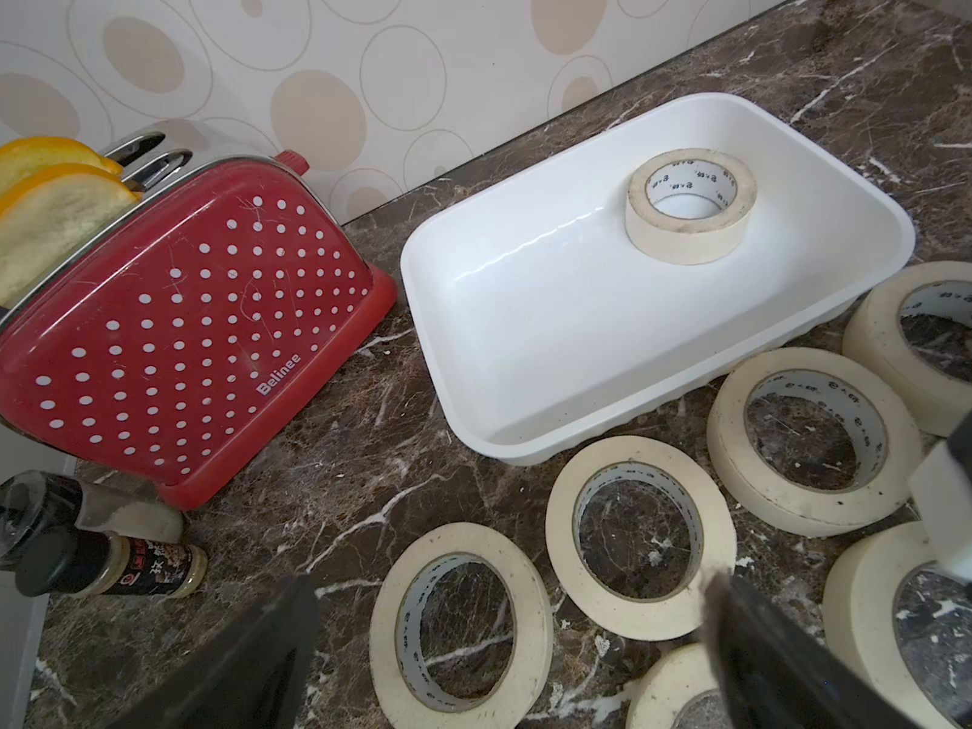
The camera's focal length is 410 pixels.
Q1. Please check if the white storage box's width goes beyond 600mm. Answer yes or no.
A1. No

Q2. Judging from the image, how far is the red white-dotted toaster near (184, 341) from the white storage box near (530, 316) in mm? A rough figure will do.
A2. Roughly 277mm

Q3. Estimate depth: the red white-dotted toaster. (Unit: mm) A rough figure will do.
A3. Roughly 299mm

